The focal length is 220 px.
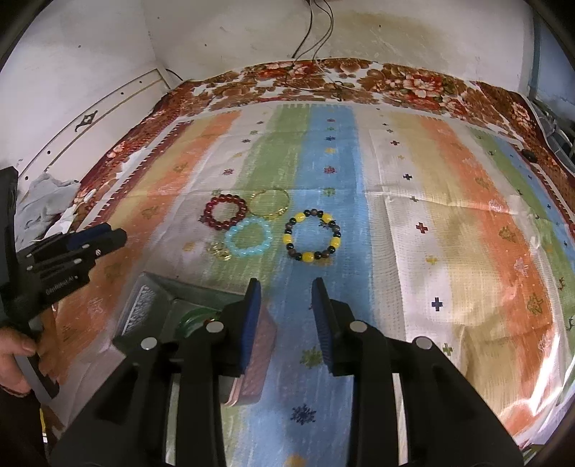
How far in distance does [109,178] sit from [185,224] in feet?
1.471

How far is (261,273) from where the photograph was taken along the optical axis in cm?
26.3

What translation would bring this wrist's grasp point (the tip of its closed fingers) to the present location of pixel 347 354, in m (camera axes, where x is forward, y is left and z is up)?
(-0.061, -0.020, -0.007)

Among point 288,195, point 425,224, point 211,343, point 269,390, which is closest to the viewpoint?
point 211,343

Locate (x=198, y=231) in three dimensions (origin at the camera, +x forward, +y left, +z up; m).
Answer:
(0.319, 0.136, 0.001)

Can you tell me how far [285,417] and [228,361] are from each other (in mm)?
154

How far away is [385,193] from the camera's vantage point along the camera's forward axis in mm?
319

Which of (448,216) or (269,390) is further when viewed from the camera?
(448,216)

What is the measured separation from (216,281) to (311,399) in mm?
177

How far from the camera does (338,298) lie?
22.5 centimetres

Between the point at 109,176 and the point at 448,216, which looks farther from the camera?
the point at 109,176

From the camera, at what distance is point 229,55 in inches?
33.65

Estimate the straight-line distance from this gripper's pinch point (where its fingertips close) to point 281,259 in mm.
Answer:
144

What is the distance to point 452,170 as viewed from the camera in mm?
342

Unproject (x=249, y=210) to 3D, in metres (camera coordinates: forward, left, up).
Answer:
(0.332, 0.057, 0.034)

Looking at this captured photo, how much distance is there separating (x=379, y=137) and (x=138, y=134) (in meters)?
0.880

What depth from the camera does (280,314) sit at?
0.734 ft

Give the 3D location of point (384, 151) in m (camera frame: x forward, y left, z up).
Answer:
(0.392, -0.194, 0.163)

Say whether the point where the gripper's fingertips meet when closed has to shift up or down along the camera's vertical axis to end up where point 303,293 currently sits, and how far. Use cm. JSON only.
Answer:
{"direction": "down", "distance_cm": 3.1}

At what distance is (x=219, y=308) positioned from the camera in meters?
0.212

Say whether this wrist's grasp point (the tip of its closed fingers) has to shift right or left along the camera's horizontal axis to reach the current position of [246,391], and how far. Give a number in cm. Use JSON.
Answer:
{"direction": "left", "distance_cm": 3.2}

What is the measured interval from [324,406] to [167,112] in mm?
1105

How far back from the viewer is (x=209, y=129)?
22.42 inches

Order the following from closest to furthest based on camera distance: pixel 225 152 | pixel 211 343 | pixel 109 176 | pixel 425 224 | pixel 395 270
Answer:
pixel 211 343 < pixel 395 270 < pixel 425 224 < pixel 225 152 < pixel 109 176

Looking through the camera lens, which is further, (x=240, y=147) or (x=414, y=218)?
(x=240, y=147)

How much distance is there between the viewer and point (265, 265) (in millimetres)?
270

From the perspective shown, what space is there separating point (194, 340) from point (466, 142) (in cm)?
68.8
